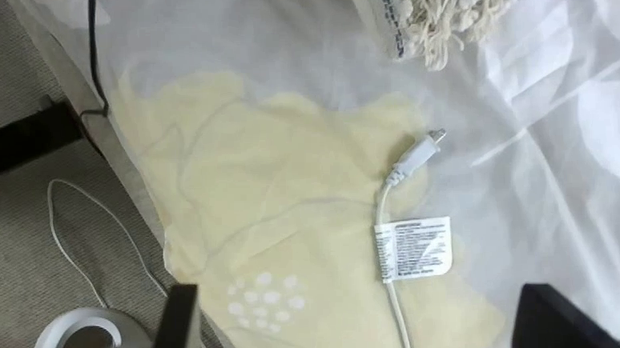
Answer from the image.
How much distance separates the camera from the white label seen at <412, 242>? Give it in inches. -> About 20.6in
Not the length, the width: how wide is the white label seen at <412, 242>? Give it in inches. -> About 2.7in
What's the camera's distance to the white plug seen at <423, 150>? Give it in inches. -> About 20.0in
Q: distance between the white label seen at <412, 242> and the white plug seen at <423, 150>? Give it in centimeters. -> About 8.1cm
